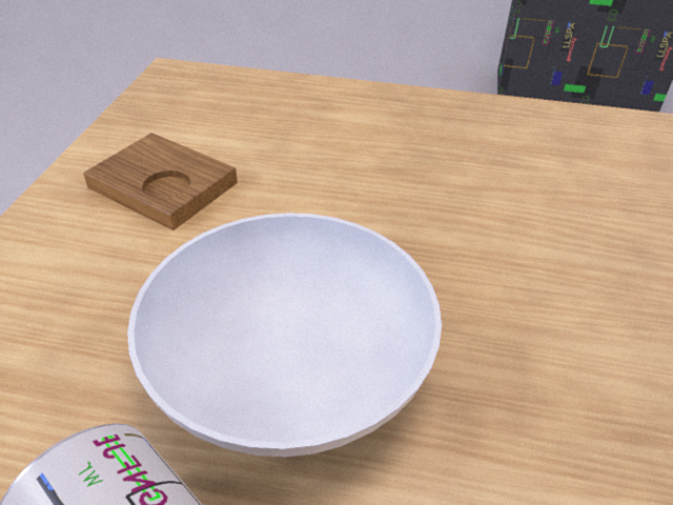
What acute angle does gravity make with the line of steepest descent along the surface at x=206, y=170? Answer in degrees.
about 90°

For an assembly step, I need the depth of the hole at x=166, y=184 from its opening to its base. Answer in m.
about 0.006 meters

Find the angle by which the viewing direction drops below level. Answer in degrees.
about 42°

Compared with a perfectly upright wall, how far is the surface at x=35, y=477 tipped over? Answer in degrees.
about 71°

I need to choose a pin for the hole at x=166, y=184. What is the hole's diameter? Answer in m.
about 0.035 meters

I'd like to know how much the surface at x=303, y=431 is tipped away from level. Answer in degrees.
about 30°

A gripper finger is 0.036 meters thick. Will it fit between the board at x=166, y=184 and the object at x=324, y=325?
yes

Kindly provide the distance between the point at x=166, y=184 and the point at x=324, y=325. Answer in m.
about 0.181 meters

